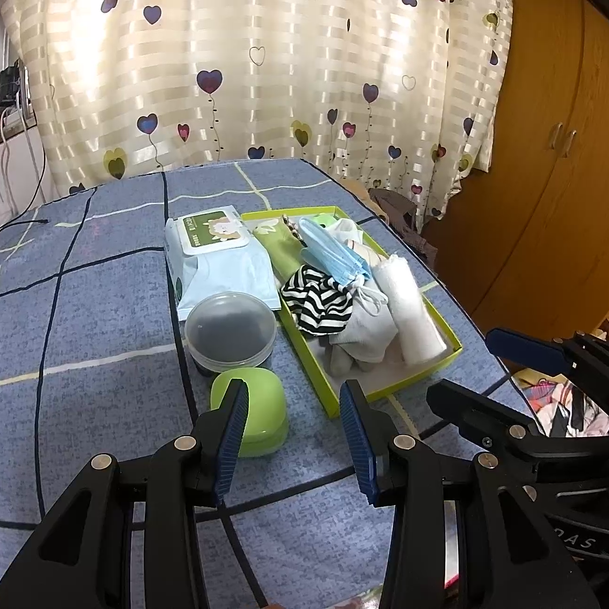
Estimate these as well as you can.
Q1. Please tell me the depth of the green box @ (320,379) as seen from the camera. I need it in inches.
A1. 8.9 inches

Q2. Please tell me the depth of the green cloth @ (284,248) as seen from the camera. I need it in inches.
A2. 13.0 inches

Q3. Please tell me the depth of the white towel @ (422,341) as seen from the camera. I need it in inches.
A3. 9.6 inches

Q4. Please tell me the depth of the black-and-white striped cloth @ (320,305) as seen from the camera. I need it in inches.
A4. 9.5 inches

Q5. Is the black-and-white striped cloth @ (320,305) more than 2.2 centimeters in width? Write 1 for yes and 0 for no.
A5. 1

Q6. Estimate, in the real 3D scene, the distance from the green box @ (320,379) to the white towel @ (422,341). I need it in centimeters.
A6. 10.1 centimeters

